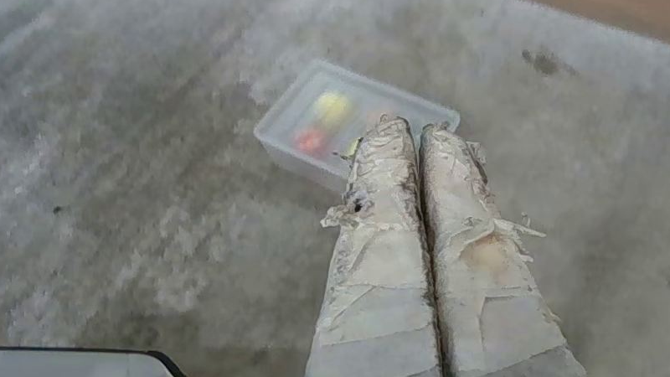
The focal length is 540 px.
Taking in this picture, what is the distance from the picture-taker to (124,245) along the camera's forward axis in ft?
2.670

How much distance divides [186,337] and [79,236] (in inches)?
9.59

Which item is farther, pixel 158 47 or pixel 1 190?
pixel 158 47

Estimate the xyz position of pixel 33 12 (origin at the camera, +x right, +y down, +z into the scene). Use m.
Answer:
(-0.620, -0.364, 1.131)

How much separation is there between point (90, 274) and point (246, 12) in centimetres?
57.1

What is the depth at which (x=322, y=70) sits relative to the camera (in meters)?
0.869

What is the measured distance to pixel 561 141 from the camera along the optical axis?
2.740ft

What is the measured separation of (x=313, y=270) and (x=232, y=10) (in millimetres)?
590

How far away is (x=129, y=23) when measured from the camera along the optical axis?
108.3 cm

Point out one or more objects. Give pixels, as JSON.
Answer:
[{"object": "clear box", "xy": [300, 121]}]

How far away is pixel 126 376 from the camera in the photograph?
1.523ft

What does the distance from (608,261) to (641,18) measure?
0.535 meters

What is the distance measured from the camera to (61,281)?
0.793m

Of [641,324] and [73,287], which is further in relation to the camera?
[73,287]

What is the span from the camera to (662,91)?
86.9cm

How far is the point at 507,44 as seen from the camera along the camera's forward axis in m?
0.958

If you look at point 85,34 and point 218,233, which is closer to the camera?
point 218,233

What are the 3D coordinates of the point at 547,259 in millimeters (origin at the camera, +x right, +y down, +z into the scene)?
(296, 98, 734)
